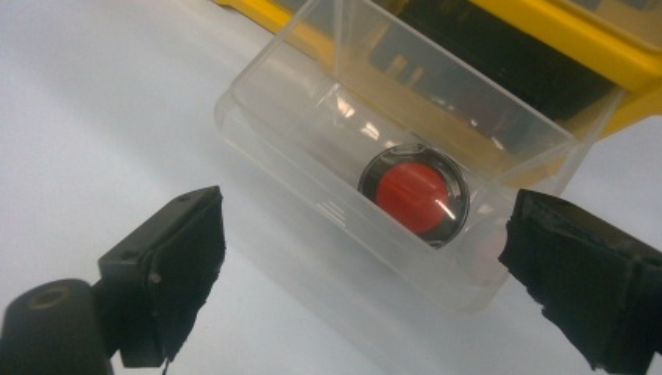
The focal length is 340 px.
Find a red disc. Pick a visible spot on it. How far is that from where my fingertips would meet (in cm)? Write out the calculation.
Where the fingertips would meet: pixel (357, 206), depth ≈ 11.2 cm
Red disc: pixel (412, 191), depth ≈ 19.0 cm
Forward = object depth − fingertip depth = 19.0 − 11.2 = 7.8 cm
Right of the fingertips ≈ 3.7 cm
Down from the fingertips ≈ -0.4 cm
Total distance = √(forward² + right² + down²) = √(7.8² + 3.7² + (-0.4)²) = 8.6 cm
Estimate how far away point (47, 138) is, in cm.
22.9
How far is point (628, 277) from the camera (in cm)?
6.0
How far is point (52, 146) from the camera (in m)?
0.227
